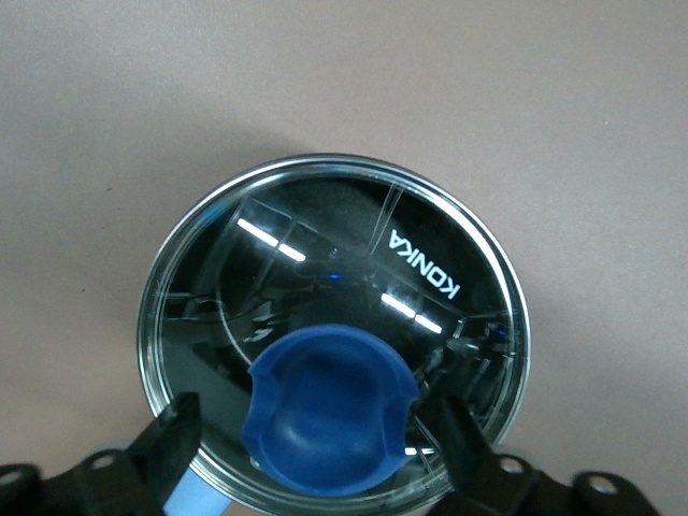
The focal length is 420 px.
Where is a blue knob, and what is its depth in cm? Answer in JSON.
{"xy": [328, 409], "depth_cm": 15.3}
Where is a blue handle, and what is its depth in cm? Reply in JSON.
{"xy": [199, 501], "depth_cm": 20.3}
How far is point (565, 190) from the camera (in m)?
0.248
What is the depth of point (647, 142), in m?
0.242
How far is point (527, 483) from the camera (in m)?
0.099
